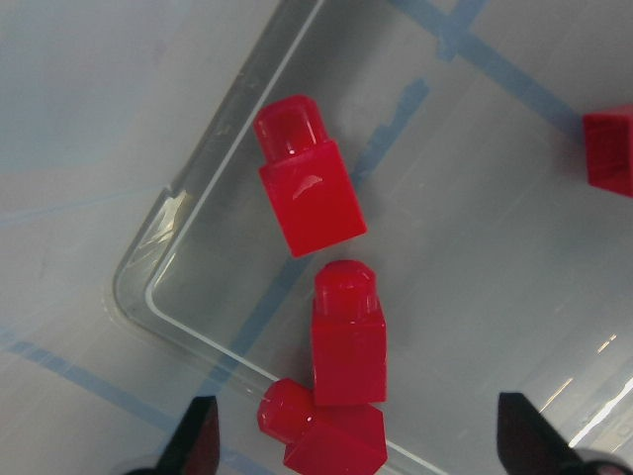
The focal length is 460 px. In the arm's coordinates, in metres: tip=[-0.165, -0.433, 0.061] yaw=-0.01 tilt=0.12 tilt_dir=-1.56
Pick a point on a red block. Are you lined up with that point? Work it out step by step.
Red block: pixel (348, 332)
Spot straight below the gripper: (348, 356)
Error right in the image ~ 0.000 m
Error up in the image ~ 0.011 m
Image right, in the arm's axes = (cos(yaw), sin(yaw)) = (cos(-0.01), sin(-0.01)) = (1.000, -0.010)
Image up, in the arm's axes = (-sin(yaw), cos(yaw)) = (0.010, 1.000)
Move = error right * image right + error up * image up = 0.000 * (1.000, -0.010) + 0.011 * (0.010, 1.000) = (0.000, 0.011) m
Goal = tip + move = (-0.165, -0.433) + (0.000, 0.011) = (-0.165, -0.422) m
Length of the move = sqrt(0.000**2 + 0.011**2) = 0.011 m
Lined up (within 0.02 m)? 0.011 < 0.02, so yes
